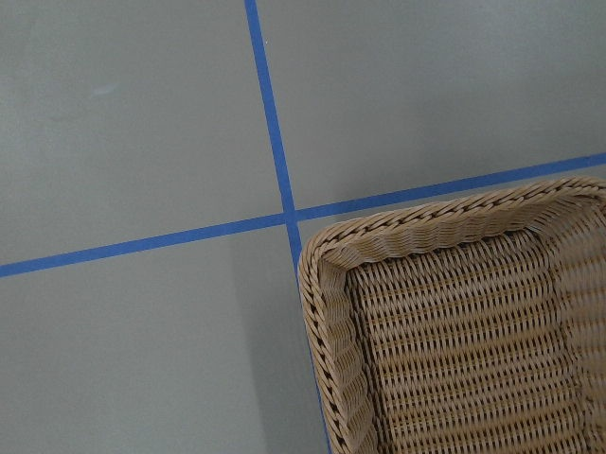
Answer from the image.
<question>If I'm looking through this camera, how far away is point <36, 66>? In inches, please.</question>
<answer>Approx. 15.5 inches</answer>
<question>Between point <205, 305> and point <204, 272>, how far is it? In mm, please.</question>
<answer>Approx. 29 millimetres</answer>
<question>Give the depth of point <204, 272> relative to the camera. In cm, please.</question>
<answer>Approx. 38.1 centimetres</answer>
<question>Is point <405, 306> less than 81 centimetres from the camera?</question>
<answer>Yes</answer>
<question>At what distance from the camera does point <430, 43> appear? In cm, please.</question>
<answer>Approx. 39.6 centimetres</answer>
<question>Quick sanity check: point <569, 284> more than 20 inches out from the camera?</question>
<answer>No</answer>
